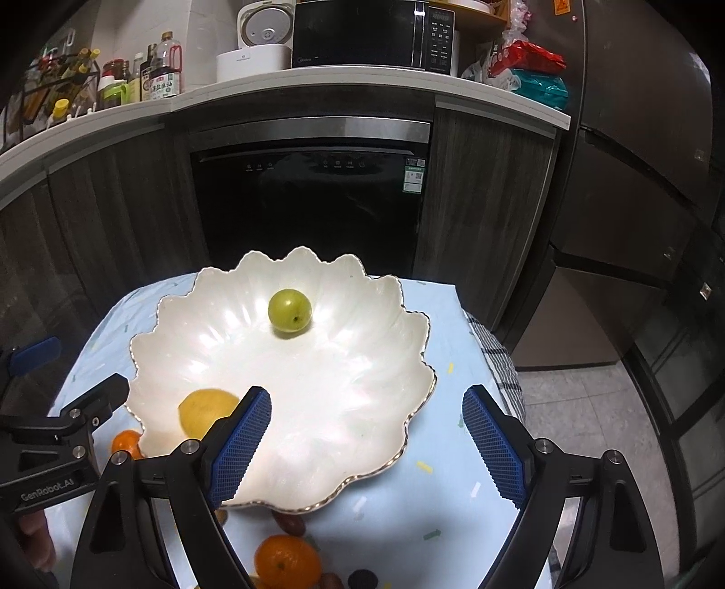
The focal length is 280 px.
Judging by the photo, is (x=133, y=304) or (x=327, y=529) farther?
(x=133, y=304)

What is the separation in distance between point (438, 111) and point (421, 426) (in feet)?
1.98

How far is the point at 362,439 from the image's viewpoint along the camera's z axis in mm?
212

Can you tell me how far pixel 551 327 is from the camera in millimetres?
728

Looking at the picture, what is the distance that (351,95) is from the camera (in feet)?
1.52

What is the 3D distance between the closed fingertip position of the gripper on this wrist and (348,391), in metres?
0.14

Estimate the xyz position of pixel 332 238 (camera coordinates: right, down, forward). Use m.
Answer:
(-0.088, -0.188, 0.704)

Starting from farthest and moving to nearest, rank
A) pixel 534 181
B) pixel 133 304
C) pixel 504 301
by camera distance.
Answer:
pixel 504 301 → pixel 534 181 → pixel 133 304

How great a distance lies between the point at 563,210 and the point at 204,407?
2.560ft

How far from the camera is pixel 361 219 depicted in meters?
0.67

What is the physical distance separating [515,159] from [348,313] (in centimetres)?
57.5

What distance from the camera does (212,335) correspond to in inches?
11.33

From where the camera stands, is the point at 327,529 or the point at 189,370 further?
the point at 189,370

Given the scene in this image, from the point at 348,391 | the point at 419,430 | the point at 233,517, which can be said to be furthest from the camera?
the point at 348,391

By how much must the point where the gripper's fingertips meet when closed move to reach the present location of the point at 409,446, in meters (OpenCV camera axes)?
(0.036, 0.082, 0.093)

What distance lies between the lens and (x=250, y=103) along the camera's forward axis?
460mm

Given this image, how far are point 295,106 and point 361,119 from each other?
0.15m

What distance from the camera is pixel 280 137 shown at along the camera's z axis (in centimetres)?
52.2

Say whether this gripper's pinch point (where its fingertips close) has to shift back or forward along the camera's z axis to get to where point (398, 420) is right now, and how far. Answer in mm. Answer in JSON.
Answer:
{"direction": "forward", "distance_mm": 67}

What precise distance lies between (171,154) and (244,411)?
29.60 inches

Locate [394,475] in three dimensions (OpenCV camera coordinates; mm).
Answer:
(23, 136, 202)

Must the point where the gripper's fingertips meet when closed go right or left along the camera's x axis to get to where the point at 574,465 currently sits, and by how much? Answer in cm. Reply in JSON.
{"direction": "right", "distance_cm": 6.1}

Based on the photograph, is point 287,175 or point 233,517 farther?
point 287,175

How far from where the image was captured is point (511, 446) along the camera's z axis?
70 mm

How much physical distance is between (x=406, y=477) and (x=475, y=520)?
0.236ft

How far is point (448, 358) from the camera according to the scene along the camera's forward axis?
294mm

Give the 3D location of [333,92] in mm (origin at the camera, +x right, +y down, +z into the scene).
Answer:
(-71, -467, 457)
